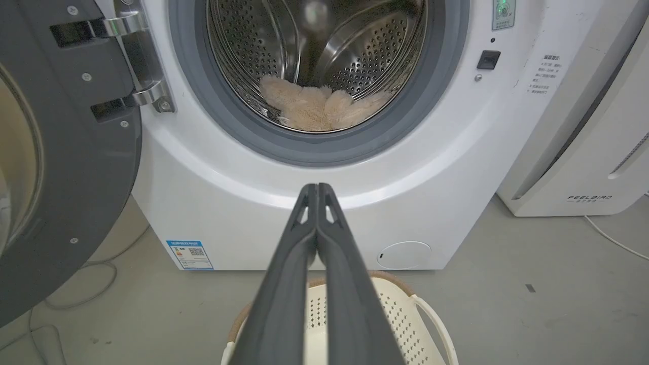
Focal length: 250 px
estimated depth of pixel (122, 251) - 62.6 centimeters
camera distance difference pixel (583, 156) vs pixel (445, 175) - 18.1 centimeters
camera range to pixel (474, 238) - 68.6 centimeters
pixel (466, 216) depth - 45.4 centimeters
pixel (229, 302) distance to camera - 53.3 centimeters
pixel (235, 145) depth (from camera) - 37.4 centimeters
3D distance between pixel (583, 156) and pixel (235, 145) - 78.8 centimeters
